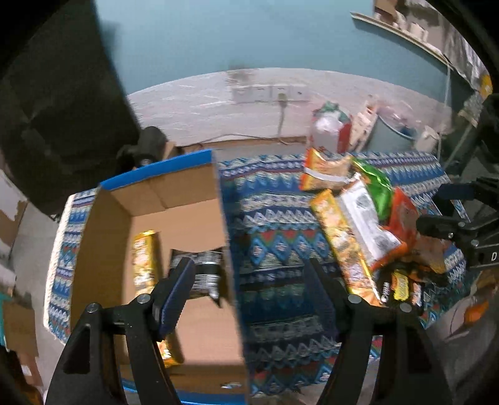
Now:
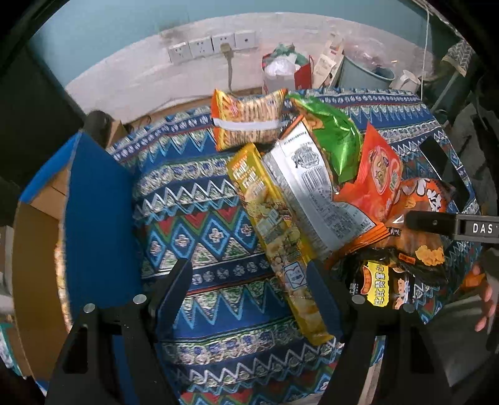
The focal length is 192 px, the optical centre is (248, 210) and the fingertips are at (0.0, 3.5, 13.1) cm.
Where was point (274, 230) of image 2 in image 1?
[344, 244]
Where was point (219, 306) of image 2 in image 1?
[305, 294]
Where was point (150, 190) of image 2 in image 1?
[252, 208]
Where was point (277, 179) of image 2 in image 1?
[344, 214]
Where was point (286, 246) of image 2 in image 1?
[350, 254]
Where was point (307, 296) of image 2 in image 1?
[362, 285]
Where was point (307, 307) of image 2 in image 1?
[362, 293]
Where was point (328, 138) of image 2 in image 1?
[373, 190]
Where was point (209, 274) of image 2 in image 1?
[299, 271]
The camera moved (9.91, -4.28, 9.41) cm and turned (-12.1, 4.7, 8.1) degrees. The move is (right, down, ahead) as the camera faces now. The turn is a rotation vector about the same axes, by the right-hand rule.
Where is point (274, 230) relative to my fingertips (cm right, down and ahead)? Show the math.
Match in image 1: (344, 244)
Lens distortion: too large to triangulate
Depth ≈ 17.7 cm
Right of the camera = (x - centre x) · depth / focal length = (274 - 248) · 17.7 / 192 = 2.4 cm
Down from the camera = (y - centre y) · depth / focal length = (230 - 210) · 17.7 / 192 = 1.8 cm
From the fingertips = (right, down, depth) - fingertips = (2.4, 1.8, 17.7) - (0.0, 3.5, 13.1) = (2.4, -1.7, 4.6) cm
Would closing now pinch that exact spot? no
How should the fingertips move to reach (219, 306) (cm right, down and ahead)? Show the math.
Match in image 1: (305, 294)
Lens distortion: too large to triangulate
Depth ≈ 17.4 cm
Right of the camera ≈ -2.9 cm
Down from the camera ≈ 9.7 cm
From the fingertips = (right, down, depth) - fingertips = (-2.9, 9.7, 17.4) - (0.0, 3.5, 13.1) = (-2.9, 6.2, 4.3) cm
Would closing now pinch that exact spot? no
